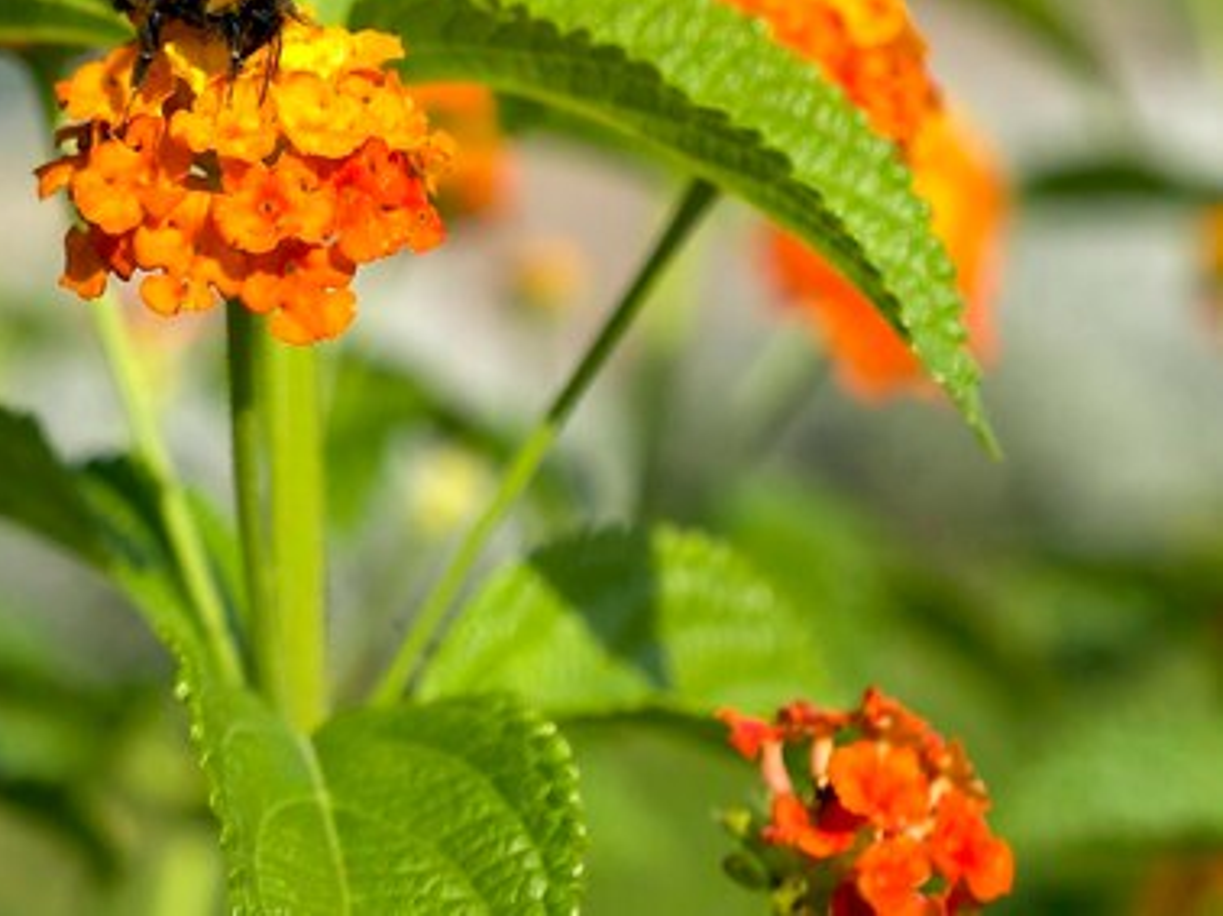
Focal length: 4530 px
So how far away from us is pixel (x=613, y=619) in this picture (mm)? 358 mm
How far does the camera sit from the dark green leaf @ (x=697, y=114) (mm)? 316 mm
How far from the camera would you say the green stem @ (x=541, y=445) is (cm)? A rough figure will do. 35 cm
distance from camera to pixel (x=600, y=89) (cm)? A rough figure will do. 32 cm
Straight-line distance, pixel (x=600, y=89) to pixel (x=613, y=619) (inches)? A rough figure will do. 2 in
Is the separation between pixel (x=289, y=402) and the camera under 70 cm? yes
